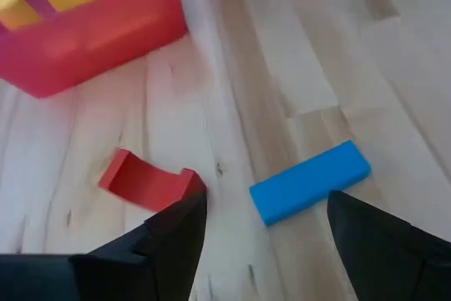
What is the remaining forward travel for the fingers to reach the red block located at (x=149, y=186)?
2.9 inches.
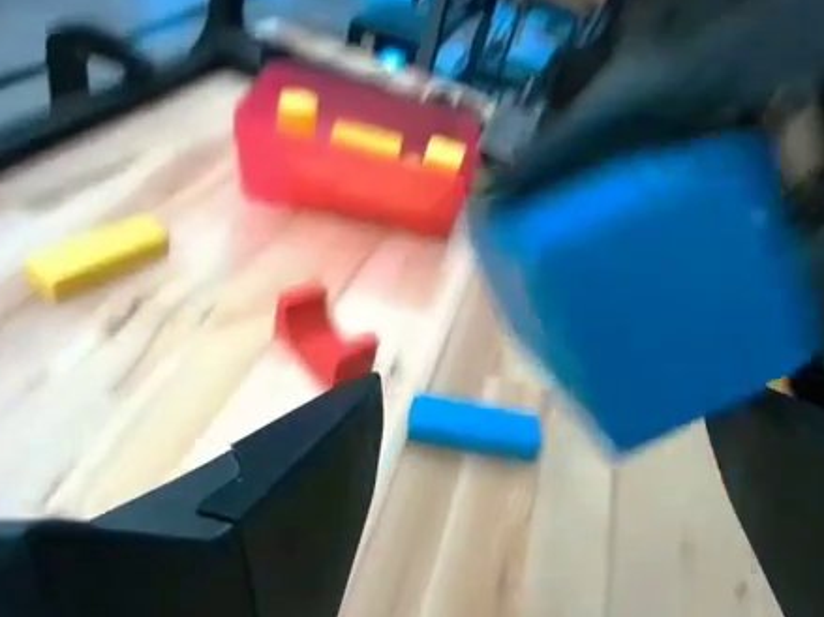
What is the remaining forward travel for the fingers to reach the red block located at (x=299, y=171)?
14.4 inches.
